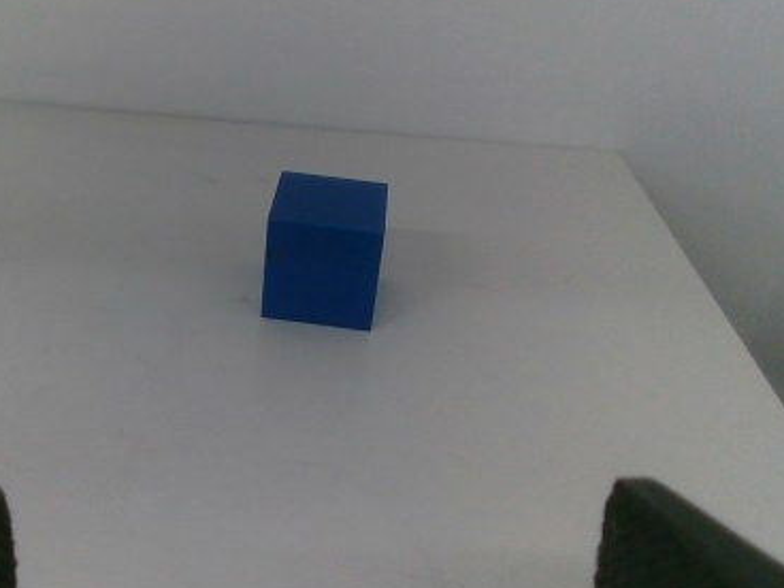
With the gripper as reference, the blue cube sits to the right.
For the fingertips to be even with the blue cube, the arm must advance 312 mm.
